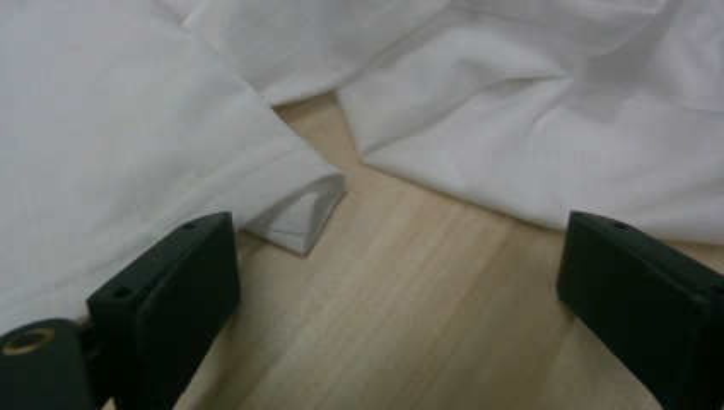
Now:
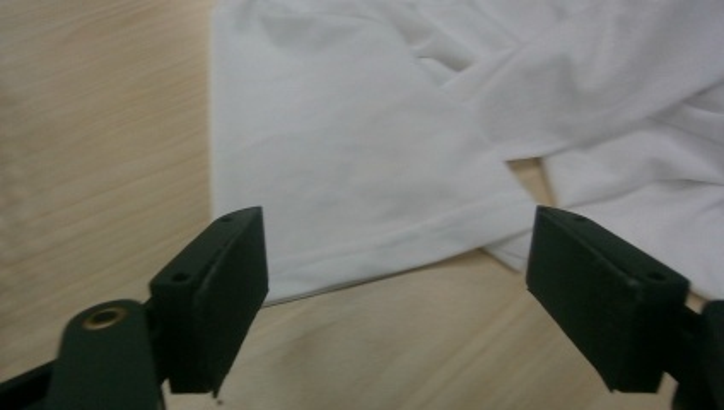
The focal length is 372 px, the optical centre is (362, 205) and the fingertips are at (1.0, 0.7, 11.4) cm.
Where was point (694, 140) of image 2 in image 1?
[515, 27]
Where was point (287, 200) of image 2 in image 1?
out of view
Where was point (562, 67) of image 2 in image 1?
out of view
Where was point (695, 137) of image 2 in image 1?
[516, 23]
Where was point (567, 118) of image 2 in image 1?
[346, 29]
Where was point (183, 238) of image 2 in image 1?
out of view
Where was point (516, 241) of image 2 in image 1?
[287, 213]
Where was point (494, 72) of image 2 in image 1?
out of view
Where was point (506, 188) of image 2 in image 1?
[266, 141]
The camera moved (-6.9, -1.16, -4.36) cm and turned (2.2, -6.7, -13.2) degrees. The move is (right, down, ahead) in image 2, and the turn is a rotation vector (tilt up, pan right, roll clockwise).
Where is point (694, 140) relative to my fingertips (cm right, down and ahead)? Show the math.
Match in image 1: (515, 27)
Lens distortion: small
With the camera's turn undone = (515, 27) rotated by (-2.2, 6.7, 13.2) degrees = (603, 80)
Disparity in x = 603 − 694 = -91 px
Pixels from centre = 603 − 362 = 241 px
Depth = (focal length × move right − pixels from centre × move ahead) / disparity = (372 × (-6.9) − 241 × (-4.36)) / (-91) = (-2566.8 − (-1050.76)) / (-91) = -1516.04 / (-91) = 16.7 cm
Right of the camera ≈ 15.1 cm
Down from the camera ≈ -2.9 cm
Offset = (right, down, depth) − fingertips = (15.1, -2.9, 16.7) − (1.0, 0.7, 11.4) = (14.1, -3.6, 5.3) cm
Is that point where the fingertips would close? no
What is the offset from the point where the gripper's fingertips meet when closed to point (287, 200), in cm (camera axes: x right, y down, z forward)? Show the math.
Match in image 1: out of view, so can't triangulate
Estimated depth ≈ 16.2 cm
Right of the camera = (x − centre x) × depth / focal length = (287 − 362) × 16.2 / 372 = -3.3 cm
Down from the camera = (y − centre y) × depth / focal length = (200 − 205) × 16.2 / 372 = -0.2 cm
Offset = (right, down, depth) − fingertips = (-3.3, -0.2, 16.2) − (1.0, 0.7, 11.4) = (-4.3, -0.9, 4.8) cm
Is that point where the fingertips would close? no
